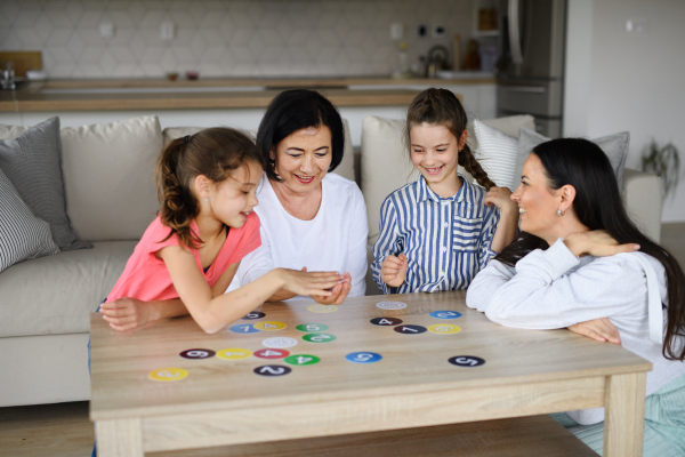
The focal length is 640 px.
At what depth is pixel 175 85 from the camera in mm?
5293

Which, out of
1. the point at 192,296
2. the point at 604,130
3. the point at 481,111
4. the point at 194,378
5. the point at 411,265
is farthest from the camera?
the point at 481,111

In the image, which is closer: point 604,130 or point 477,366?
point 477,366

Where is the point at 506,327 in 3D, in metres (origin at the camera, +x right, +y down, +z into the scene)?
(0.33, 0.20, 1.30)

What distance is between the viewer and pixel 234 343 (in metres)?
1.21

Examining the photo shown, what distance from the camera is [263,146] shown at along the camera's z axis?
5.75ft

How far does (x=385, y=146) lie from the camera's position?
9.54 ft

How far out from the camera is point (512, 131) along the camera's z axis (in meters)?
3.07

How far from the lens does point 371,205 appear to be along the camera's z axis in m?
2.92

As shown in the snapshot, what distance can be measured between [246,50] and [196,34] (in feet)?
1.49

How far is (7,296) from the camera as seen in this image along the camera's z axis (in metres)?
2.12

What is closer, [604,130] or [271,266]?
[271,266]

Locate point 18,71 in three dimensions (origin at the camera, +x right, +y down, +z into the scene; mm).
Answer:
(-2752, -1335, 5473)

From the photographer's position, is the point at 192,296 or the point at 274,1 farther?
the point at 274,1

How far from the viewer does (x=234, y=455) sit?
128 centimetres

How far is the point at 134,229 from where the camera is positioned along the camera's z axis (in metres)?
2.75

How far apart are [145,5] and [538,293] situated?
525 cm

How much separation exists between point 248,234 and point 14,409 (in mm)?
1359

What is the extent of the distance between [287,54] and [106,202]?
3.62m

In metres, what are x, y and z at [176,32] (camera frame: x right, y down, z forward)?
(-1.48, -1.74, 5.72)

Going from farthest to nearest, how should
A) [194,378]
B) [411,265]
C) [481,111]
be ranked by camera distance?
1. [481,111]
2. [411,265]
3. [194,378]

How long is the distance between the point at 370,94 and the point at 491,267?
6.98 ft

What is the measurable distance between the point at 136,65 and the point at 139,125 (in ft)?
10.6
